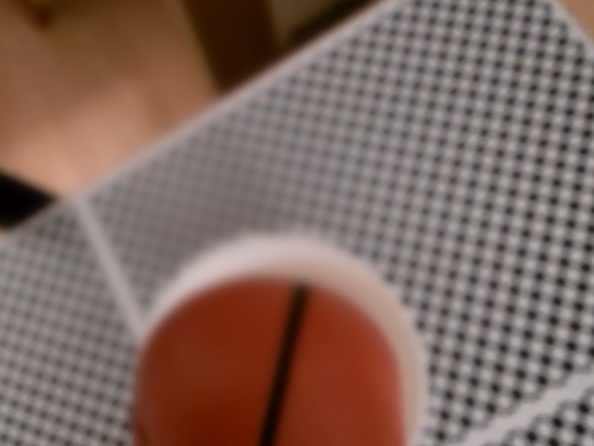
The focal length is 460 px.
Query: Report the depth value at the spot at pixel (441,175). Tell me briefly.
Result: Its depth is about 252 mm.
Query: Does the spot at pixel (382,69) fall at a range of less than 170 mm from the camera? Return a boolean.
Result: false
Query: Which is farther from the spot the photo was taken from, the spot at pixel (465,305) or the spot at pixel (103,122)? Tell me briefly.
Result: I'd go with the spot at pixel (103,122).
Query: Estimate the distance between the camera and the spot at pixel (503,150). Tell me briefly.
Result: 252 mm.
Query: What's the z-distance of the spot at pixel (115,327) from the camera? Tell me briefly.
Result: About 250 mm.
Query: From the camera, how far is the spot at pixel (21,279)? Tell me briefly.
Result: 260 mm from the camera.
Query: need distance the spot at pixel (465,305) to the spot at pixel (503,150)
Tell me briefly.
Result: Just about 84 mm.
